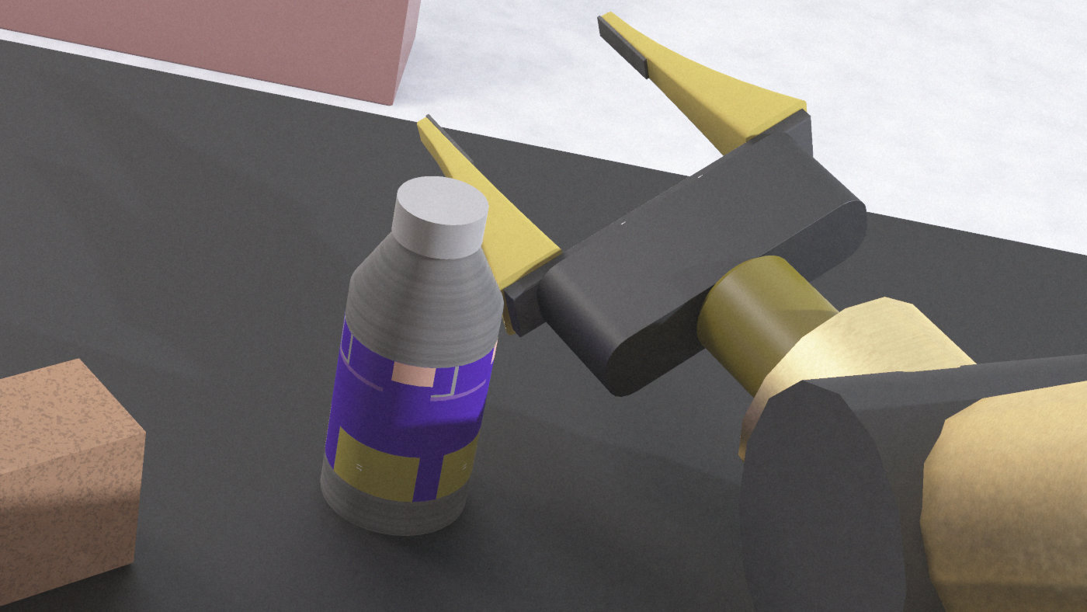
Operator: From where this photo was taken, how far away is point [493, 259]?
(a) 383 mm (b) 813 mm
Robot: (b) 813 mm
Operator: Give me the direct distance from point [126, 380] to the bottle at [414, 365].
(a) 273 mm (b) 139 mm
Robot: (b) 139 mm
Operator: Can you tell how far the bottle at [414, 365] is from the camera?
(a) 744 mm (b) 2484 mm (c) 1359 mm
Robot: (a) 744 mm
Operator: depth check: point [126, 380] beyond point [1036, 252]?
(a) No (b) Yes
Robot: (a) No
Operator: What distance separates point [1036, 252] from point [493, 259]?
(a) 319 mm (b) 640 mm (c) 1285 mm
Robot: (a) 319 mm
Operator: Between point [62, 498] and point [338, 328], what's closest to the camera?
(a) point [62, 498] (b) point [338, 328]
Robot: (a) point [62, 498]
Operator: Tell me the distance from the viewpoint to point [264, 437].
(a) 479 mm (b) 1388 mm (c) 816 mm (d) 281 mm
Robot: (c) 816 mm
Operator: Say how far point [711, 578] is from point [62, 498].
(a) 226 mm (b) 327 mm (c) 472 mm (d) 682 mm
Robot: (a) 226 mm
